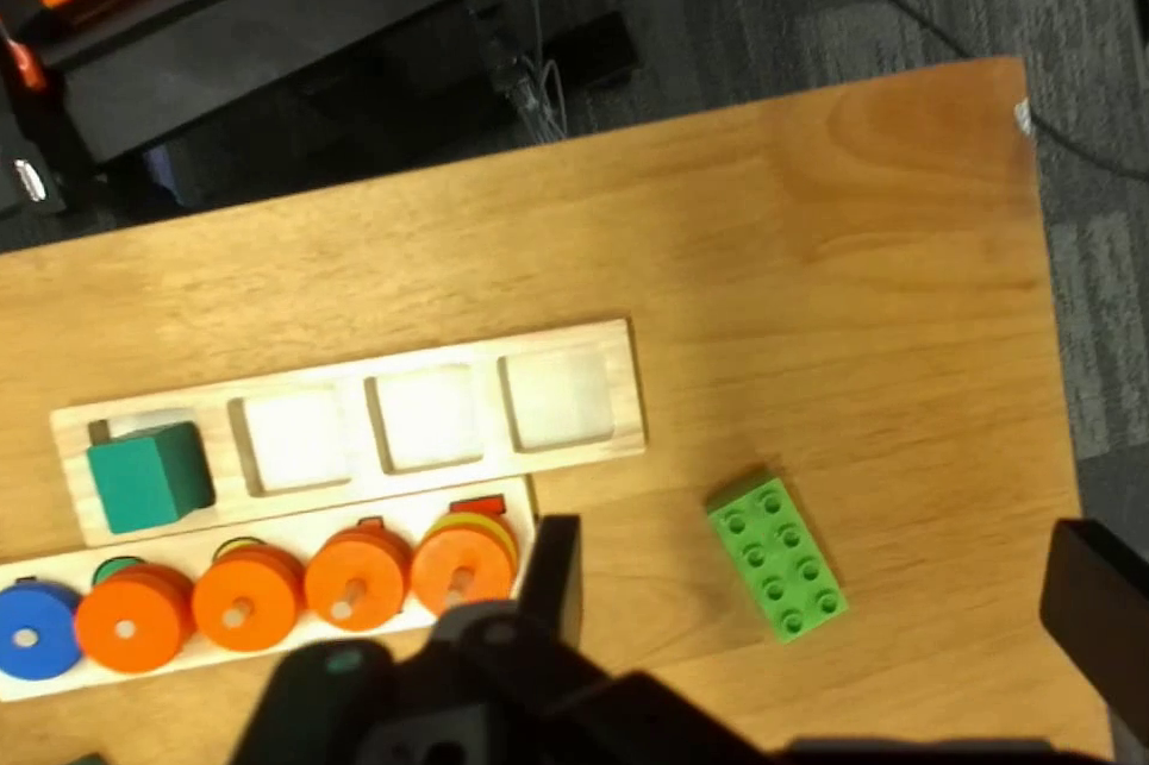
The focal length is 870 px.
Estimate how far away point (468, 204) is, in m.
0.332
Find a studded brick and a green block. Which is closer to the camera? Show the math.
Studded brick: at (776, 558), depth: about 34.7 cm
Green block: at (147, 478), depth: about 30.3 cm
Depths: 30.3 < 34.7
Closer: green block
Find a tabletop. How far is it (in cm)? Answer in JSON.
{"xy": [899, 262], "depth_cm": 35.2}
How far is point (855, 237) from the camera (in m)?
0.349
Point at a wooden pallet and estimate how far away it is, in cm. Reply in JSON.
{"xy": [425, 415], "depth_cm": 34.1}
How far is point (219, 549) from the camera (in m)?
0.333
